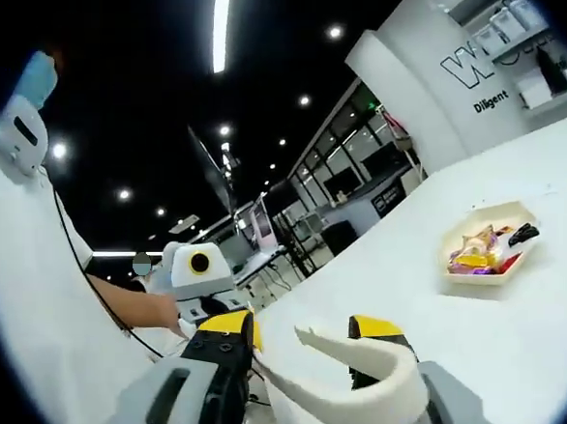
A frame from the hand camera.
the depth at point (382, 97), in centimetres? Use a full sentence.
Point (382, 97) appears at a camera distance of 218.7 centimetres.
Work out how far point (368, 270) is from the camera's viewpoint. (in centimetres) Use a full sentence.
Relative to the camera, point (368, 270) sits at a depth of 47.1 centimetres.
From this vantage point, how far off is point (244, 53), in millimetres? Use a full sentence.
The distance from the camera to point (244, 53) is 1983 millimetres.
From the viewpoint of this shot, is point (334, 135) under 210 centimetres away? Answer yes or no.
no
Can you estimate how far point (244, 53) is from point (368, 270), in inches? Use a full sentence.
Measured in 3D, the distance from point (368, 270) to point (244, 53) is 108.1 inches.
